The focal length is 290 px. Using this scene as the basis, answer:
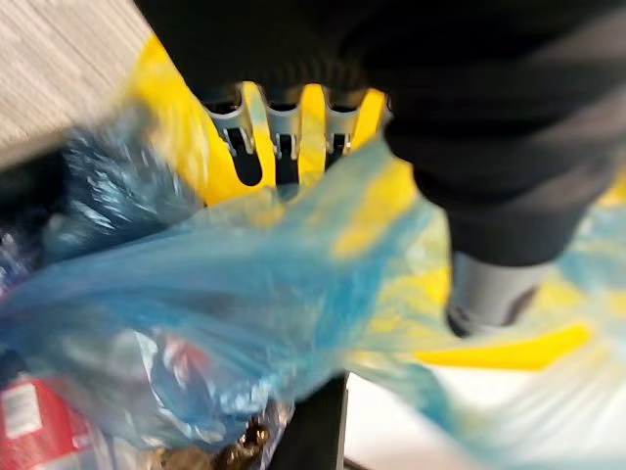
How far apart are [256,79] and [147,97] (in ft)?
0.539

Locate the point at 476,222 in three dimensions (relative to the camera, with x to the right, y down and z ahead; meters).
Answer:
(0.035, -0.004, 0.067)

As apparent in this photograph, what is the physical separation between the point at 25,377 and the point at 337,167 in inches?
8.81

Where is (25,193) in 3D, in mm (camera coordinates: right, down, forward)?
(-196, -32, 195)

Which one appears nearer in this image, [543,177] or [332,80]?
[543,177]

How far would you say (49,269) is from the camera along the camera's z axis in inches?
7.29

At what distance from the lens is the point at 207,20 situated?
6.2cm

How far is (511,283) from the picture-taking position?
0.082 metres

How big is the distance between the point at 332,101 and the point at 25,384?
231 millimetres

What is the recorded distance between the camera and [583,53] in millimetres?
40

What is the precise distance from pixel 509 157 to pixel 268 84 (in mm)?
65

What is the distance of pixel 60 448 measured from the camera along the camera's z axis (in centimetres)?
17.4

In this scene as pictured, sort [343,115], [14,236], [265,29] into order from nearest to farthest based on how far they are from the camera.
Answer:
[265,29]
[343,115]
[14,236]

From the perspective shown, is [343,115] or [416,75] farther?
[343,115]

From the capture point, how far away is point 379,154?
19.5cm

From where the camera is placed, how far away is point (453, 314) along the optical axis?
0.345ft

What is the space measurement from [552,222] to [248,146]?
0.124m

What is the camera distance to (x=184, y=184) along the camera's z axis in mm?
212

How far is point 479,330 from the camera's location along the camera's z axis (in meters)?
0.105

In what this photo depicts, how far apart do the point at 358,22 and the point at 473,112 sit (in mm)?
26

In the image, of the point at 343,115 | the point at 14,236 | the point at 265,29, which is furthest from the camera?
the point at 14,236

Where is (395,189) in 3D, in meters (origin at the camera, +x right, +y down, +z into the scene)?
(0.048, -0.035, 0.196)
